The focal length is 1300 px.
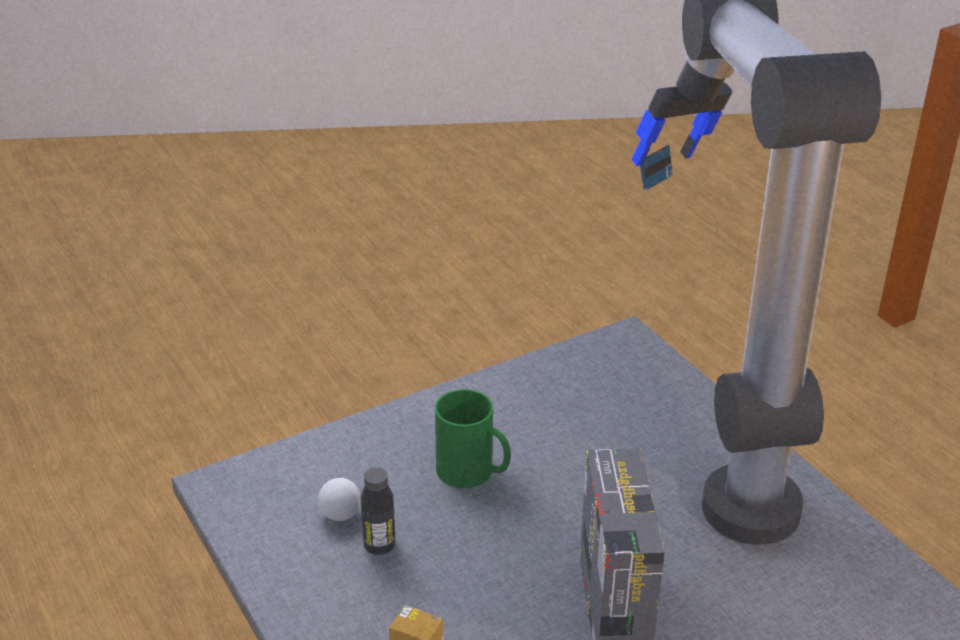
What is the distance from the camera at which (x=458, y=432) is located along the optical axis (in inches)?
68.46

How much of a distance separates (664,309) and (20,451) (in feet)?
5.219

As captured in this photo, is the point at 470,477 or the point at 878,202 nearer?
the point at 470,477

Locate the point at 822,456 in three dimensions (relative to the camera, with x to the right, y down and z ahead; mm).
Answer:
(756, 301, 2876)

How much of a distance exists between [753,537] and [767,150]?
255.0 cm

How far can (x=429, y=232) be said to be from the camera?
3.646 meters

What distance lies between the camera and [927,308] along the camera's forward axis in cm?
334.9

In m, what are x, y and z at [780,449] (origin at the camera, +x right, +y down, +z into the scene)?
(0.381, 0.164, 1.651)

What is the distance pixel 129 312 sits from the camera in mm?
3321

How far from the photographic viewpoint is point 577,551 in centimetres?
169.8

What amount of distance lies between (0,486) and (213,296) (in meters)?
0.800

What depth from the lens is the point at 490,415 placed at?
5.741 ft

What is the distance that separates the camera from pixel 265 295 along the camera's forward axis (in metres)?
3.386

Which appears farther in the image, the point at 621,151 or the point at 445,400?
the point at 621,151

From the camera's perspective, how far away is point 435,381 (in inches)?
121.70

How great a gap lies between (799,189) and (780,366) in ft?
0.784

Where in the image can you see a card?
[656,168]

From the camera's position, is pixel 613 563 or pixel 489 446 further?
pixel 489 446

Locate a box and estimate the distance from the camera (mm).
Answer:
[620, 547], 1445 mm
